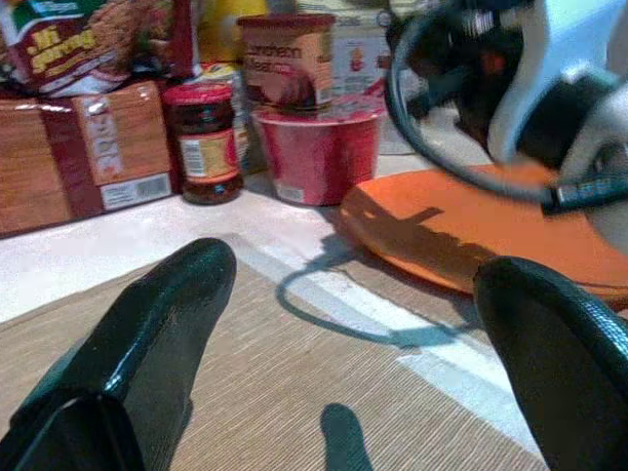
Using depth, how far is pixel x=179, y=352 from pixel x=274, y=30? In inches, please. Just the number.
13.7

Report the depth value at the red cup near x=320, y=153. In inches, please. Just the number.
14.3

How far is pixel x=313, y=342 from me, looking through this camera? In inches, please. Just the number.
8.8

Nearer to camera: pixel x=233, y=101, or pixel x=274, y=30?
pixel x=274, y=30

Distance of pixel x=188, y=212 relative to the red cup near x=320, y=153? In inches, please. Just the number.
5.3

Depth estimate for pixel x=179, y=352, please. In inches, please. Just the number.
2.9

